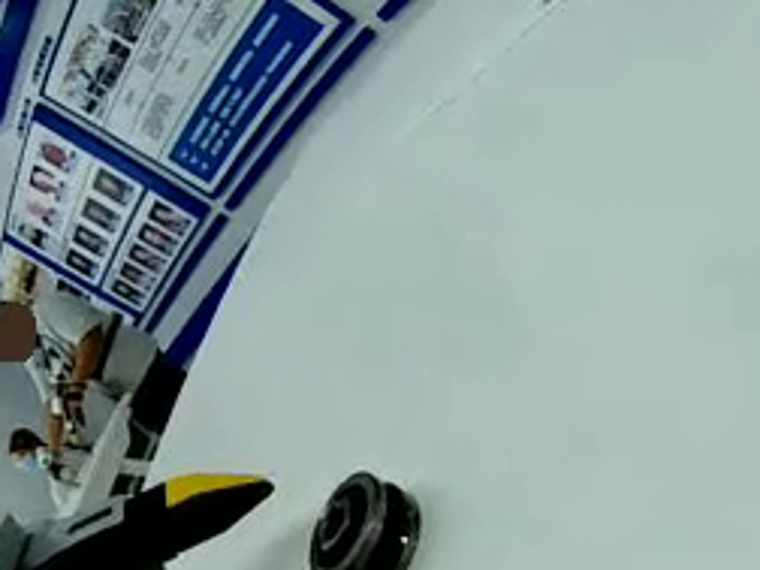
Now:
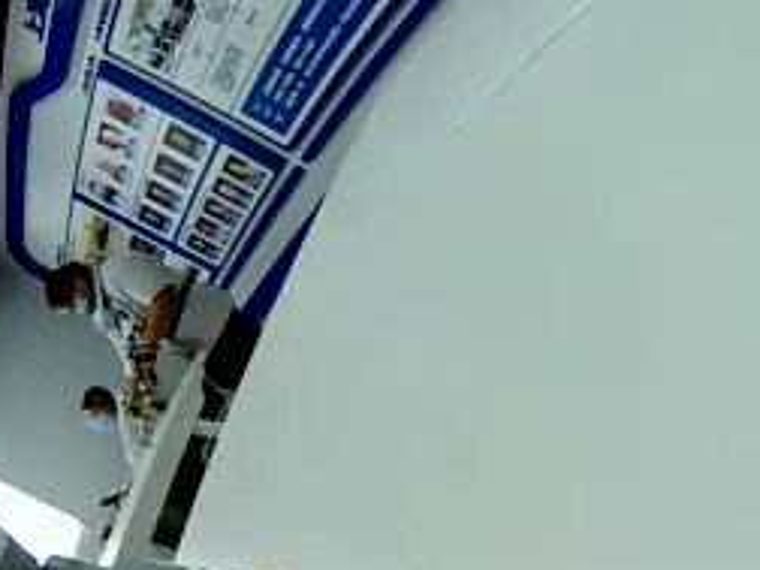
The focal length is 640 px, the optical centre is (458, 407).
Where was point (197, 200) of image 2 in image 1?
[123, 246]
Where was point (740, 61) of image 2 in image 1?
[558, 121]
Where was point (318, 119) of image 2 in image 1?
[241, 167]
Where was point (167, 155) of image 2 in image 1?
[96, 200]
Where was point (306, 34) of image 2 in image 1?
[233, 84]
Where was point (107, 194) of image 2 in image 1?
[35, 237]
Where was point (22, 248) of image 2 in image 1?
out of view
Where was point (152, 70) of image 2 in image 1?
[85, 115]
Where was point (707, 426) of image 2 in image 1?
[503, 348]
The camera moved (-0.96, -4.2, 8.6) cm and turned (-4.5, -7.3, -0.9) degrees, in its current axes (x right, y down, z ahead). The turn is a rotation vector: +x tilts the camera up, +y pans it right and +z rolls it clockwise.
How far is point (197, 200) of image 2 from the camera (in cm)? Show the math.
In image 1: (123, 246)
Lens distortion: too large to triangulate
Depth by eye ≈ 303.2 cm
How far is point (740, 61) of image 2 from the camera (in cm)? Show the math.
In image 1: (558, 121)
Lens distortion: too large to triangulate
Depth by eye ≈ 17.9 cm
